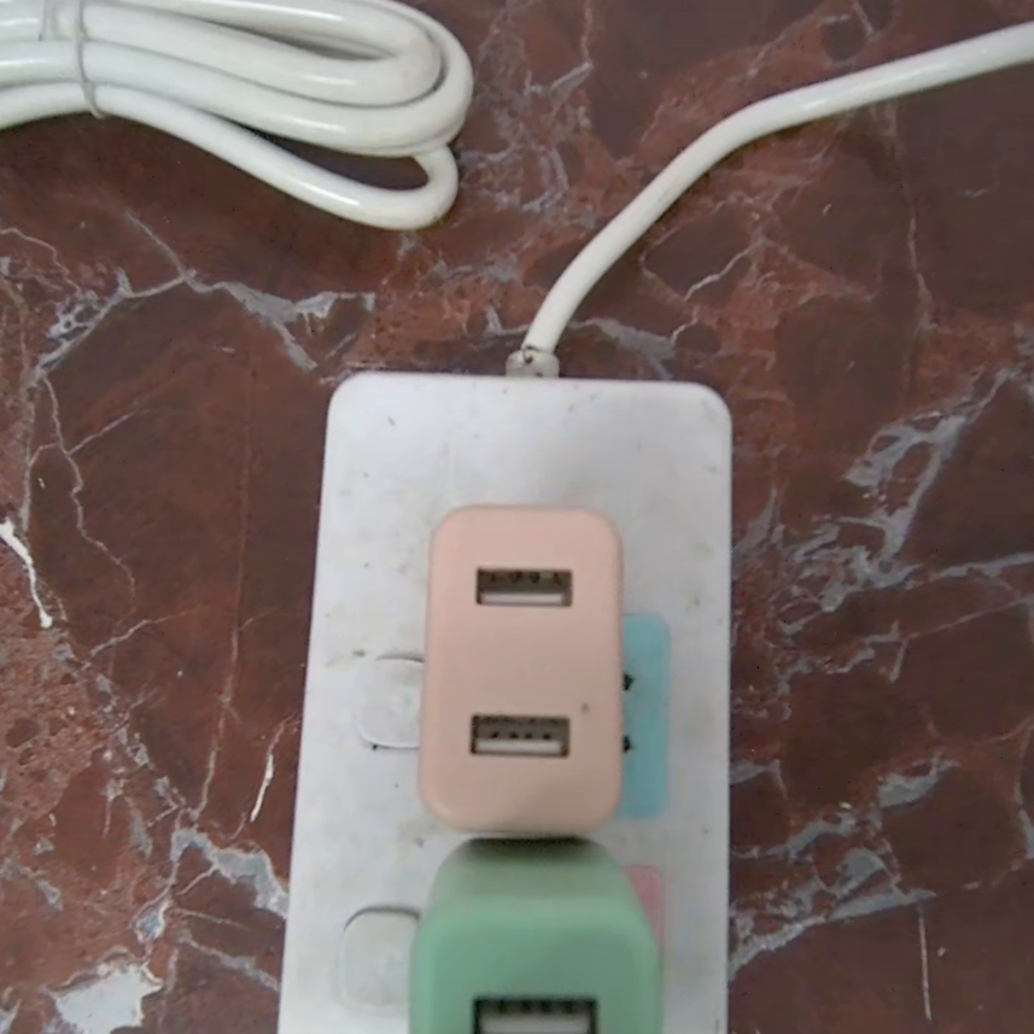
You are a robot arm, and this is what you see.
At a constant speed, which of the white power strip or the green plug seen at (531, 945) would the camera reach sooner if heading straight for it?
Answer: The green plug.
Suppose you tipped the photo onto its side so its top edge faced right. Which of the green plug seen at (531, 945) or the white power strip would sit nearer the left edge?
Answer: The green plug.
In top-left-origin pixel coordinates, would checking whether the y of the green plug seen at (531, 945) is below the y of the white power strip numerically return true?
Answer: No.
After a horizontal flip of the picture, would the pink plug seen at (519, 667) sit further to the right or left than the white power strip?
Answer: Right.
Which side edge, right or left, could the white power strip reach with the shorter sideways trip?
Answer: Right.
